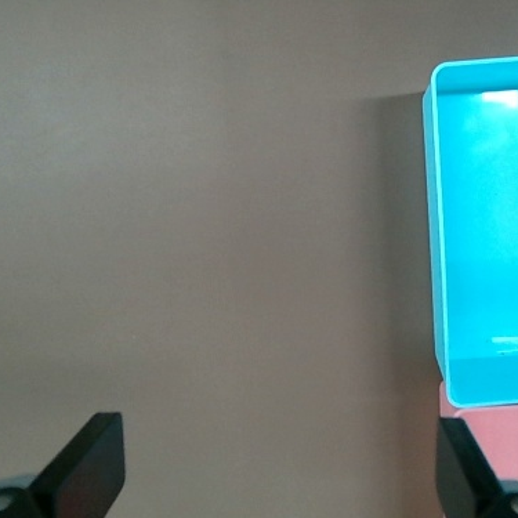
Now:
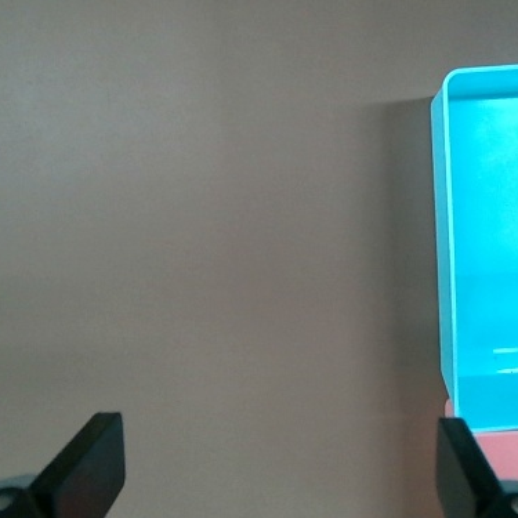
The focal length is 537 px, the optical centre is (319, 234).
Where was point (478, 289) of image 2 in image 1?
[470, 275]
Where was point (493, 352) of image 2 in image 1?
[485, 337]
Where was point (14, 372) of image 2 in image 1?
[27, 357]
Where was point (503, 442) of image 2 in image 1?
[494, 417]
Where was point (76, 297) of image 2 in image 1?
[86, 285]
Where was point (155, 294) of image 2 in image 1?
[161, 282]
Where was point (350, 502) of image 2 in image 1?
[349, 481]
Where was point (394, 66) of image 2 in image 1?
[387, 63]
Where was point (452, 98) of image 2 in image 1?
[441, 92]
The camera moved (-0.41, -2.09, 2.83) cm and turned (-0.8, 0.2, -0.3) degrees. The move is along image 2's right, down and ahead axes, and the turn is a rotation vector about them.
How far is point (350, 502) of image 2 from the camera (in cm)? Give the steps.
In image 1: (349, 481)
Lens distortion: small
Corrected for the turn = (349, 481) rotated by (0.8, -0.2, 0.3) degrees = (346, 472)
Shift in y = 472 - 502 = -30 px
Pixels from centre = 472 - 234 = 238 px
Depth = (focal length * move down - pixels from centre * move ahead) / shift = (537 * (-2.09) - 238 * 2.83) / (-30) = (-1122.33 - 673.54) / (-30) = -1795.87 / (-30) = 59.9 cm
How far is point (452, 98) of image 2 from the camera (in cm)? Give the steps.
In image 1: (441, 92)
Lens distortion: small
Corrected for the turn = (441, 92) rotated by (0.8, -0.2, 0.3) degrees = (440, 85)
Shift in y = 85 - 98 = -13 px
Pixels from centre = 85 - 234 = -149 px
Depth = (focal length * move down - pixels from centre * move ahead) / shift = (537 * (-2.09) - (-149) * 2.83) / (-13) = (-1122.33 - (-421.67)) / (-13) = -700.66 / (-13) = 53.9 cm
